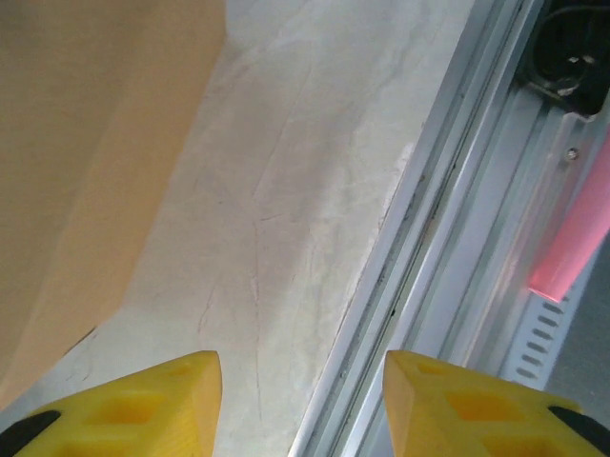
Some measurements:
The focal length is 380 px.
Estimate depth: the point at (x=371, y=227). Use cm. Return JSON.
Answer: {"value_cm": 26.7}
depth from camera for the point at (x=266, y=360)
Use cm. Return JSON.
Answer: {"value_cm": 26.0}
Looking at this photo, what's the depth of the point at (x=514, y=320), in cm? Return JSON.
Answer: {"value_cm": 28.2}
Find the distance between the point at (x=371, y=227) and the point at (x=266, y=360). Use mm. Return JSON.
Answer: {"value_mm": 119}
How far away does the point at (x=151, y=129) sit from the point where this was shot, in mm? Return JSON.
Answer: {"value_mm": 170}
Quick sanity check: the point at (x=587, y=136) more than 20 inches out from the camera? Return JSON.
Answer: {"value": false}
